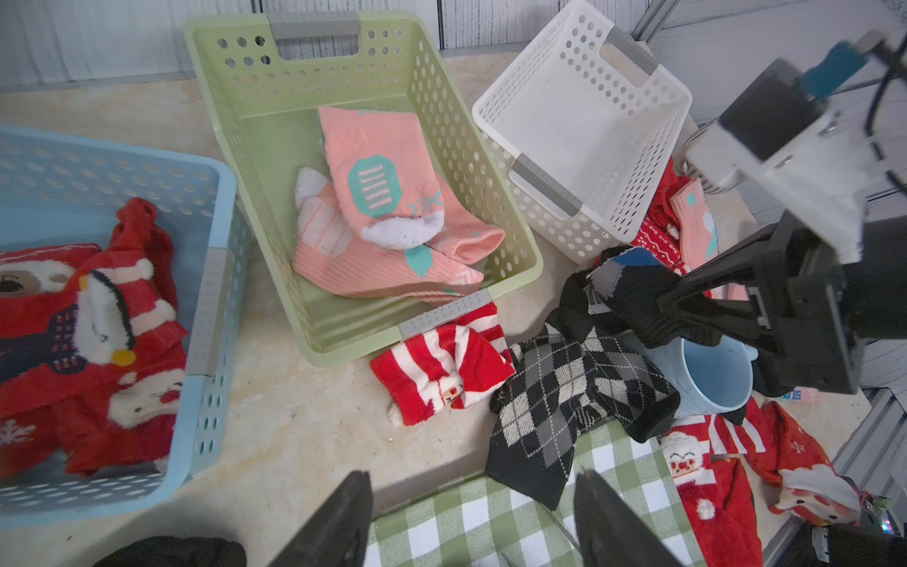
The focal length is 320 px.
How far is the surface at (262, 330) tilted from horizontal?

Approximately 0 deg.

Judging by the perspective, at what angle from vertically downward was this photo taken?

Approximately 26 deg.

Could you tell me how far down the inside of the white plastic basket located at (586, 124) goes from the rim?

Approximately 3 inches.

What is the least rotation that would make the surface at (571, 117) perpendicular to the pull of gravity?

Approximately 1 deg.

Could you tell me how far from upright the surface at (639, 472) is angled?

Approximately 83 deg.

